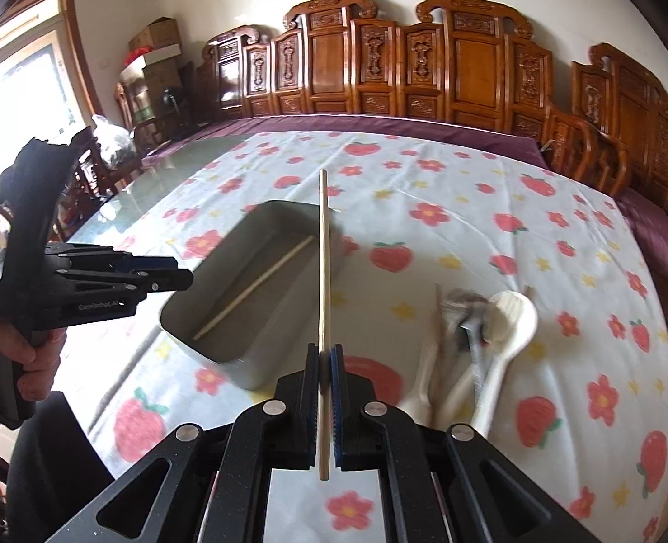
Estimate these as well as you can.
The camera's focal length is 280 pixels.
| farther of the spot at pixel column 291, row 211 and the spot at pixel column 96, row 317 | the spot at pixel column 291, row 211 |
| camera range to the spot at pixel column 134, row 146 | 131.6 cm |
| Euclidean the spot at pixel column 155, row 156–the spot at pixel column 291, row 211 | 144.7 cm |
| depth reading for the spot at pixel column 297, row 126 | 112.6 cm |
| relative depth the spot at pixel column 155, row 156 wrt the spot at pixel column 373, row 313 | 97.8 cm |
| the spot at pixel column 195, row 408 depth from viewpoint | 21.7 cm |
